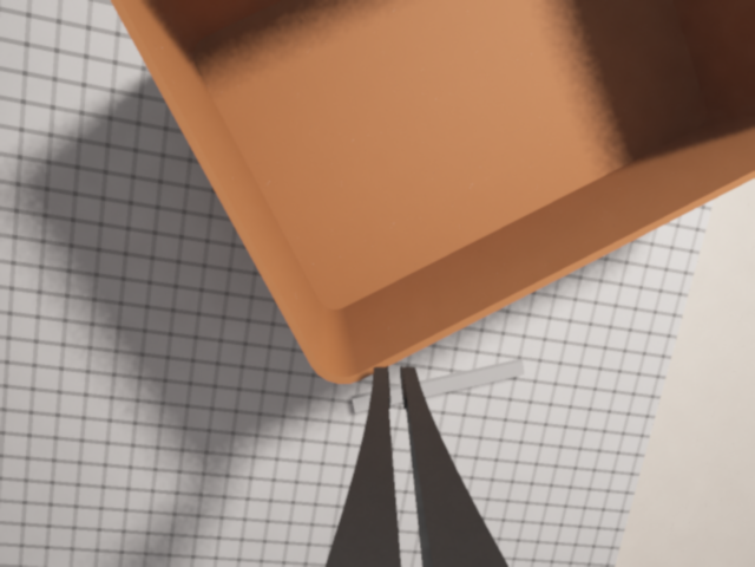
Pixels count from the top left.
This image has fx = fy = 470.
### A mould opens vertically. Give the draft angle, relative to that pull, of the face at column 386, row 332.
About 0°.

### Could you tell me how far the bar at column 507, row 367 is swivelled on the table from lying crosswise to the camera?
About 10°.

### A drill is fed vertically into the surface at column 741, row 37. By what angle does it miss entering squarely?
About 90°.

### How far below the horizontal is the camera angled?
About 78°.

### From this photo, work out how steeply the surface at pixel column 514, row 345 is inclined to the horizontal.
About 0°.

